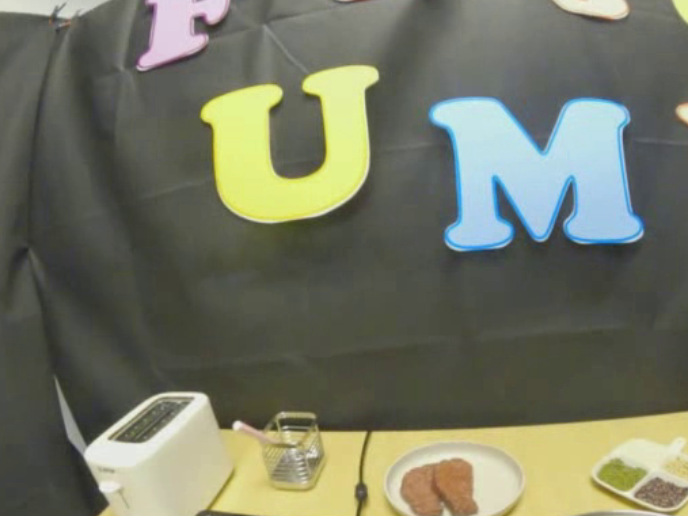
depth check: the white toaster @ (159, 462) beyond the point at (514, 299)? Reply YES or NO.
NO
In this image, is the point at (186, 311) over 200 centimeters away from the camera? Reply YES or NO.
NO
